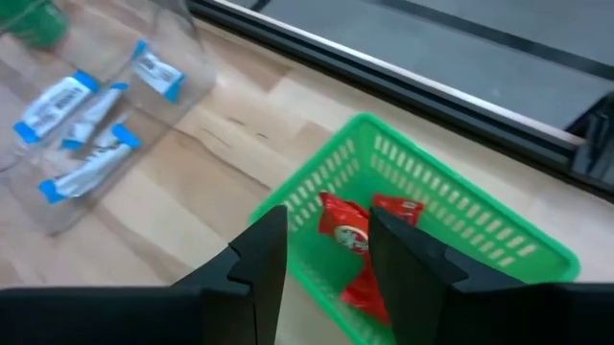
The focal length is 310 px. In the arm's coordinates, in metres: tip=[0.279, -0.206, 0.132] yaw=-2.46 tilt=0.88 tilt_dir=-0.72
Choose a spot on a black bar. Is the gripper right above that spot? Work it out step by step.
Black bar: at (514, 139)
Where the gripper would land: (356, 282)
Error right in the image ≈ 0.124 m
Error up in the image ≈ 0.096 m
Image right, in the arm's axes = (cos(yaw), sin(yaw)) = (cos(-2.46), sin(-2.46)) = (-0.777, -0.630)
Image up, in the arm's axes = (-sin(yaw), cos(yaw)) = (0.630, -0.777)
Move = error right · image right + error up · image up = 0.124 · (-0.777, -0.630) + 0.096 · (0.630, -0.777) = (-0.036, -0.153) m
Goal = tip + move = (0.279, -0.206) + (-0.036, -0.153) = (0.243, -0.359) m
Length of the move = √((-0.036)² + (-0.153)²) = 0.157 m
Lined up (within 0.02 m)? 0.157 ≥ 0.02, so no
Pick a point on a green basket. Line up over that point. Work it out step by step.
Green basket: at (369, 162)
Where the gripper would land: (356, 282)
Error right in the image ≈ 0.017 m
Error up in the image ≈ 0.088 m
Image right, in the arm's axes = (cos(yaw), sin(yaw)) = (cos(-2.46), sin(-2.46)) = (-0.777, -0.630)
Image up, in the arm's axes = (-sin(yaw), cos(yaw)) = (0.630, -0.777)
Move = error right · image right + error up · image up = 0.017 · (-0.777, -0.630) + 0.088 · (0.630, -0.777) = (0.042, -0.079) m
Goal = tip + move = (0.279, -0.206) + (0.042, -0.079) = (0.321, -0.285) m
Length of the move = √(0.042² + (-0.079)²) = 0.089 m
Already lined up (within 0.02 m)? 0.089 ≥ 0.02, so no
